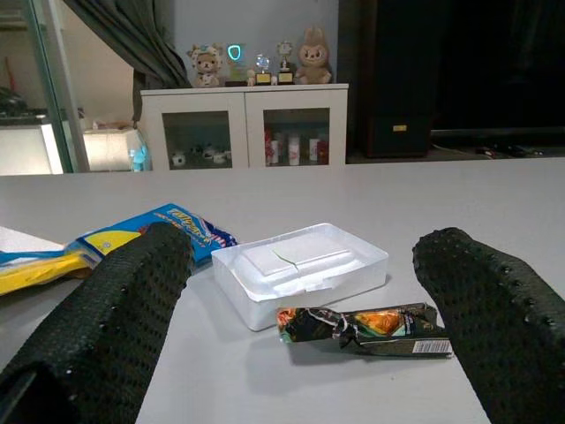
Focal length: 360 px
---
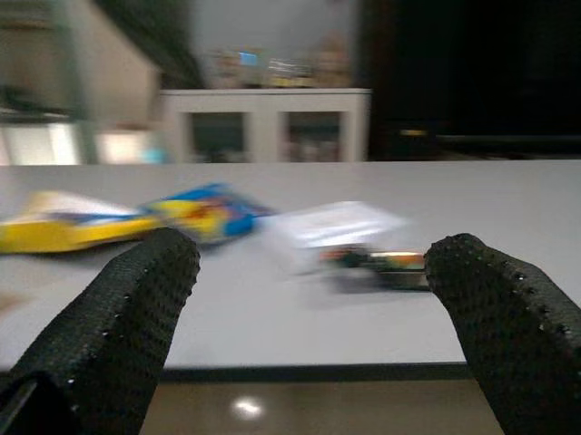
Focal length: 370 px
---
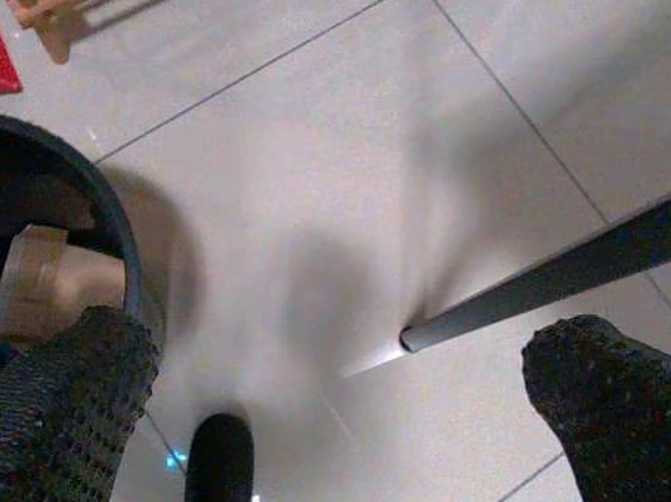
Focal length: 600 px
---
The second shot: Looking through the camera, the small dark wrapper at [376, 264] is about three hundred forty-five millimetres away.
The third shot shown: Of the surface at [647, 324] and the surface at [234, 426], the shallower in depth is the surface at [234, 426].
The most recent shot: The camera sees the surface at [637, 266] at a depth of two hundred sixty millimetres.
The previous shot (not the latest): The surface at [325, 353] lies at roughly two hundred sixty-three millimetres from the camera.
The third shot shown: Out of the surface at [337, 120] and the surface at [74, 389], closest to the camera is the surface at [74, 389].
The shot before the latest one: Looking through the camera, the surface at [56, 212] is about four hundred sixty-five millimetres away.
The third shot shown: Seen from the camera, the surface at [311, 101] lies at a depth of seven hundred eleven millimetres.
